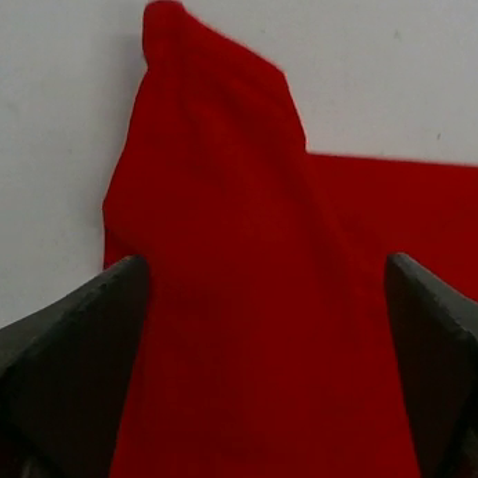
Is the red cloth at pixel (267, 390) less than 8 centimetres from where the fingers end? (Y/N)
N
